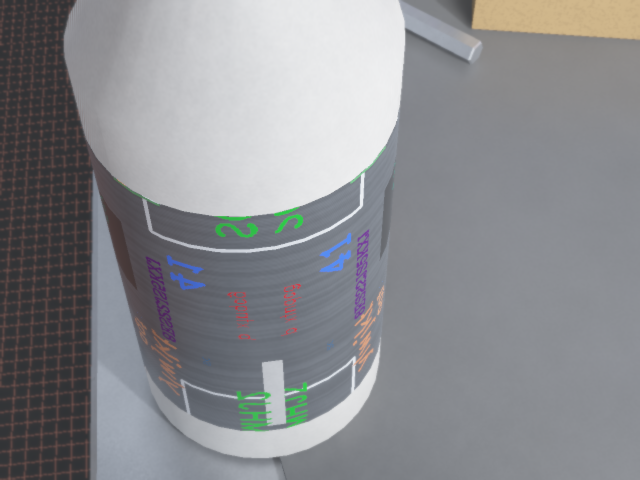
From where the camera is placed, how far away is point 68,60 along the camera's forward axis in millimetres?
196

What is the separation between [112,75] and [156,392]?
0.114 metres

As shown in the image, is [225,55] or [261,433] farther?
[261,433]

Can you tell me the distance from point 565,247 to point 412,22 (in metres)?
0.099

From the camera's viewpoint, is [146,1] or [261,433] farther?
[261,433]

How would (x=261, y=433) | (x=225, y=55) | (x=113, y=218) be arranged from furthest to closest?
(x=261, y=433)
(x=113, y=218)
(x=225, y=55)

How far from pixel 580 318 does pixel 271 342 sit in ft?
0.356

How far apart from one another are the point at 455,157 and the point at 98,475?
0.476ft

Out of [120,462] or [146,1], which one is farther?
[120,462]

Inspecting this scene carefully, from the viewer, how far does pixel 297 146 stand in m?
0.185

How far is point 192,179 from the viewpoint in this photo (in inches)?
7.45

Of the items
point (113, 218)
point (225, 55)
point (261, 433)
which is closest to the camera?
point (225, 55)

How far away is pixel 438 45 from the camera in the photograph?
14.32 inches

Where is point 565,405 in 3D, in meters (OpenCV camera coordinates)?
(0.065, 0.044, 0.285)

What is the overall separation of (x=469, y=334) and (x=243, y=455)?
71mm

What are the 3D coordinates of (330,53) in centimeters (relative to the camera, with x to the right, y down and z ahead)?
(0.2, -3.2, 18.2)

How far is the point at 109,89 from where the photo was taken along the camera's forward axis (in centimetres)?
18.6

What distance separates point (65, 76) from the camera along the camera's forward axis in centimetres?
128.7

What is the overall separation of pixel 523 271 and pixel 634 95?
83 millimetres

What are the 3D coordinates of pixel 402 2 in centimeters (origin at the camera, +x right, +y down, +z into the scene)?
(2.8, -8.1, 37.0)

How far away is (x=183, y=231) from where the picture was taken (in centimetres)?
20.2

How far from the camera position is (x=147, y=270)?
22.1 centimetres

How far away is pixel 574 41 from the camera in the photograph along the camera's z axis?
0.369m
